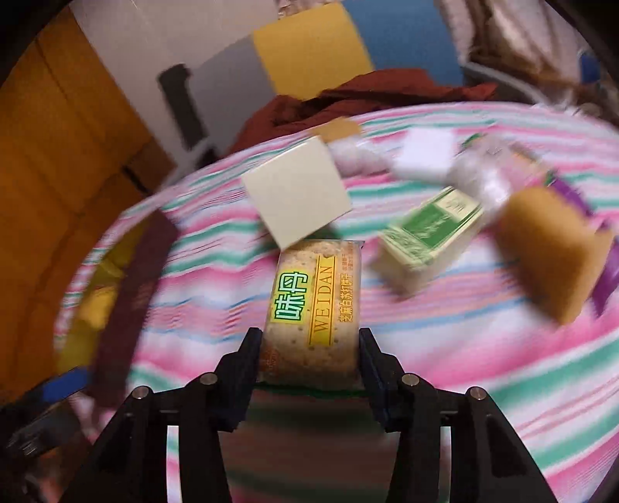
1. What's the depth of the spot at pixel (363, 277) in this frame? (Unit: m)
0.150m, roughly.
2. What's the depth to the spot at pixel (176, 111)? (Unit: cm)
Its depth is about 86.8cm.
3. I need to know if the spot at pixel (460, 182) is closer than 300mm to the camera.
Yes.
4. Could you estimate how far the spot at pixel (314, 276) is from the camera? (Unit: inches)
The depth is 5.3in.
